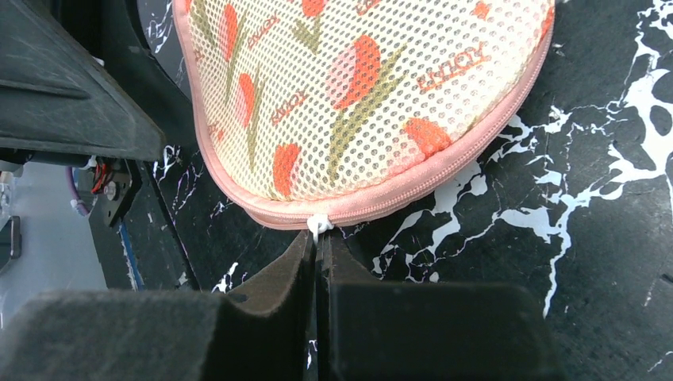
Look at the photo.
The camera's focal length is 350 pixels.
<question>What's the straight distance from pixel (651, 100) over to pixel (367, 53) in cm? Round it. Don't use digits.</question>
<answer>Nine centimetres.</answer>
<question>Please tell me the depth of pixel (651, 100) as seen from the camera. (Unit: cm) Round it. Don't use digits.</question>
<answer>Eleven centimetres.</answer>
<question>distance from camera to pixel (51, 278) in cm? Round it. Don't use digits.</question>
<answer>Forty-five centimetres.</answer>
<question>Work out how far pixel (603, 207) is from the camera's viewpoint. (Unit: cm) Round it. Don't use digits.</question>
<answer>Twelve centimetres.</answer>
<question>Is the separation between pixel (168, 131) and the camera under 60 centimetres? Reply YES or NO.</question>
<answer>YES.</answer>
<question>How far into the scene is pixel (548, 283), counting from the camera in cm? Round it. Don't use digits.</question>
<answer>Twelve centimetres.</answer>
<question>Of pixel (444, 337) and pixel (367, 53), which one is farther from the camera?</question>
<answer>Pixel (367, 53).</answer>
